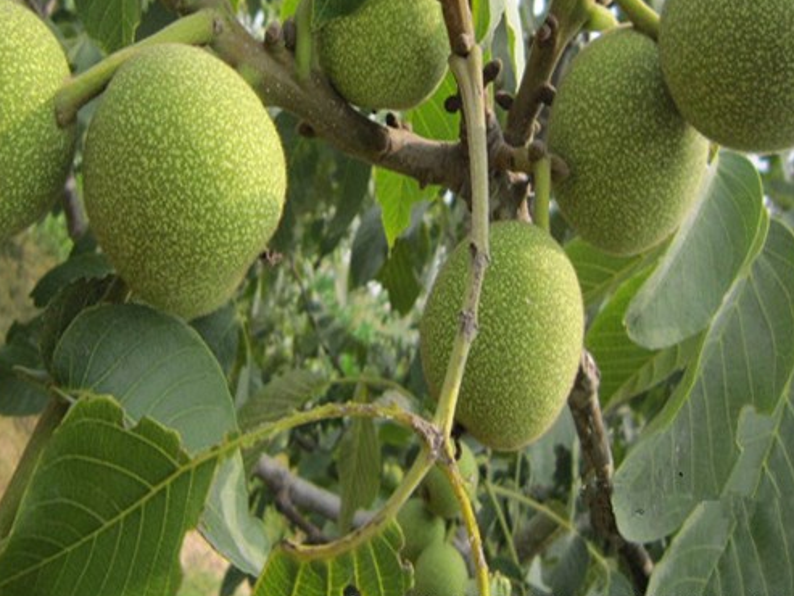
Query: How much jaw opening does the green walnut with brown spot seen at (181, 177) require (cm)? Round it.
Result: 4
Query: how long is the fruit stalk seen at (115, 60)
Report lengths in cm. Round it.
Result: 4
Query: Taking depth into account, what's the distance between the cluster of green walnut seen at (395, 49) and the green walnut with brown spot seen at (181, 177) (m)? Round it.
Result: 0.07
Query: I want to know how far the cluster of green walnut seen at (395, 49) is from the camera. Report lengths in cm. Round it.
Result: 38
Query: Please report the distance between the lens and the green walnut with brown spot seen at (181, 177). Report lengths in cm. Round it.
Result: 33
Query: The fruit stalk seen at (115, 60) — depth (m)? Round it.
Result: 0.35
